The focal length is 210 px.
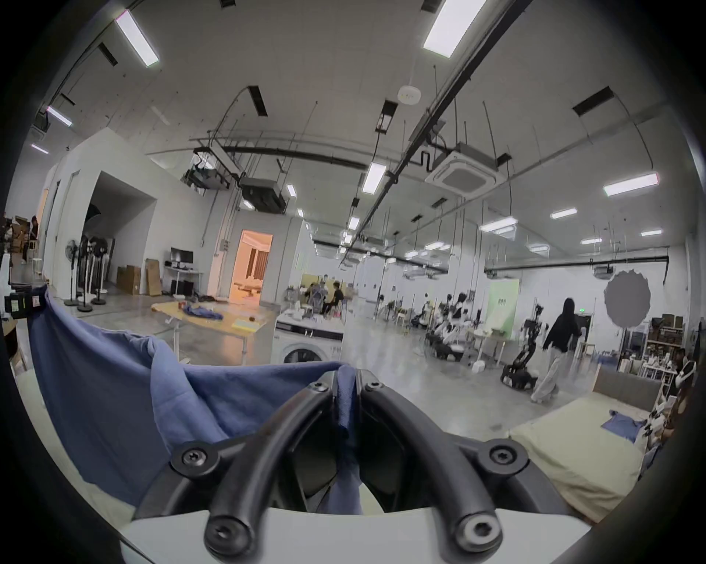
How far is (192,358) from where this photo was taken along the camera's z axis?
2.04 m

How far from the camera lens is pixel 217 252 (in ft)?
18.10

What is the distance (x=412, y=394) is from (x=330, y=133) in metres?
6.30

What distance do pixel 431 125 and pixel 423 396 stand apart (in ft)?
12.33

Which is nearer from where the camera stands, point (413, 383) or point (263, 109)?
point (413, 383)

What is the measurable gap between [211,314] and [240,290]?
5.44 m

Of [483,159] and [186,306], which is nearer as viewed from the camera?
[186,306]

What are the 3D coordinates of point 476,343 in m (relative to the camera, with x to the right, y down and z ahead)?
(3.550, 1.763, 5.187)

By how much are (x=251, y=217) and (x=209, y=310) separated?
5.67m

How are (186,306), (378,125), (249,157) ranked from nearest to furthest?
(186,306), (378,125), (249,157)

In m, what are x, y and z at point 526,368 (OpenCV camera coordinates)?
(3.116, 1.557, 2.712)

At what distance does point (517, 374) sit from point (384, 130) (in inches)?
241.52

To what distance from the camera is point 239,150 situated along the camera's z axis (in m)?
3.56

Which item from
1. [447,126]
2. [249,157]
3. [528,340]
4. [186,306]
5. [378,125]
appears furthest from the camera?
[249,157]

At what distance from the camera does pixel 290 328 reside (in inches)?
65.22

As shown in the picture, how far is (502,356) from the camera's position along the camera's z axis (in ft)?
13.11

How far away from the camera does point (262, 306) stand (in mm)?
6243

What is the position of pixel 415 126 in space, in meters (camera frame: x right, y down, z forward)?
(1.520, -3.830, 4.061)

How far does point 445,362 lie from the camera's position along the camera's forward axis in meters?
4.06

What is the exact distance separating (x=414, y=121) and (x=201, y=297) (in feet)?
24.08

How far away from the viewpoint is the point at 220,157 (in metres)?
3.43

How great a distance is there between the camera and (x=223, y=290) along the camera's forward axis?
6.01m
